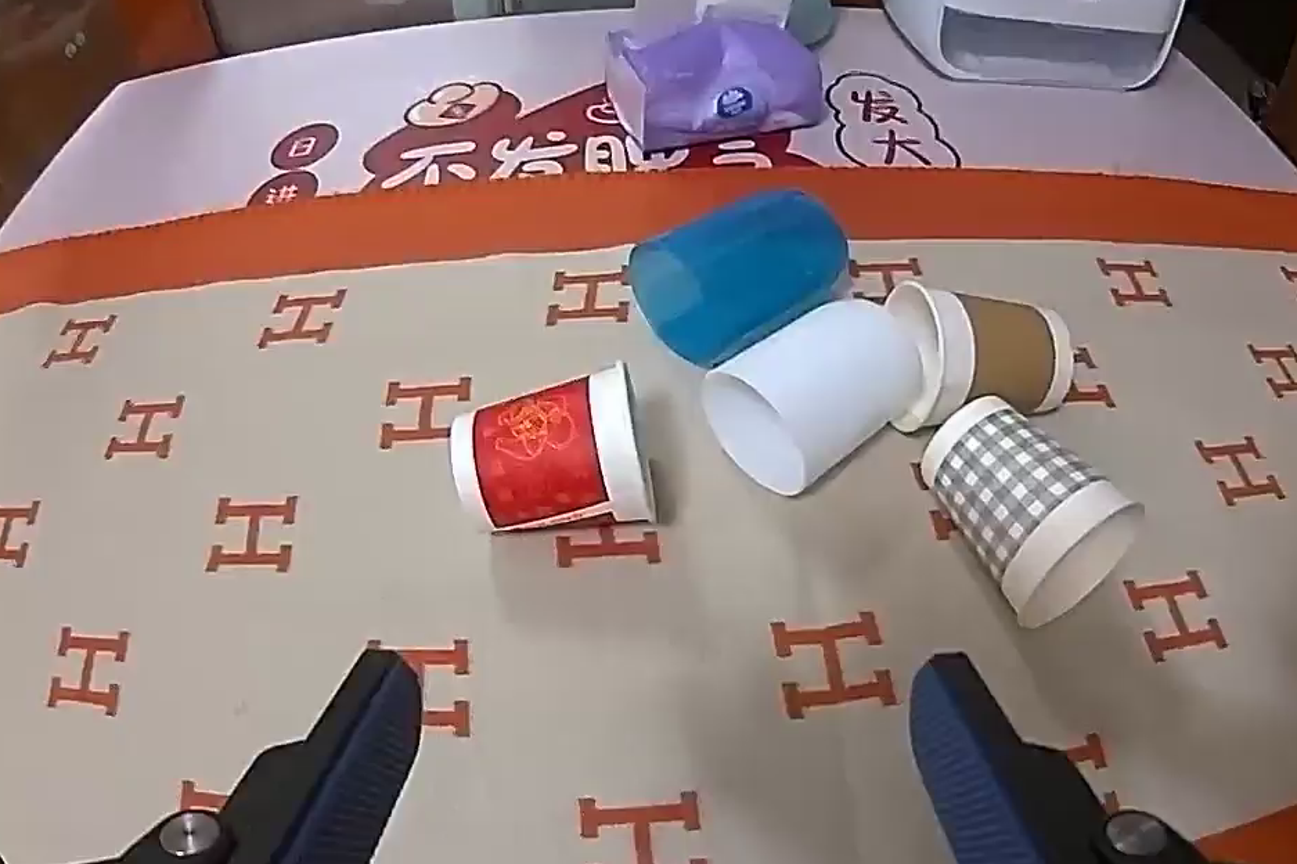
From the camera's view, is the claim 'the white cup at column 832, row 375 is not left of the red paper cup at column 548, row 456' mistaken?
No.
Splitting the image with a vertical line between the brown paper cup at column 979, row 344 and the blue plastic cup at column 748, row 269, is the blue plastic cup at column 748, row 269 in the left or right part?
Left.
Should a centred tool travel towards or away from the left side of the frame to grab the brown paper cup at column 979, row 344?
Away from.
A sideways reach starts at the red paper cup at column 548, row 456 and ends at the white cup at column 832, row 375. Which image direction is that, right or left?
Right.
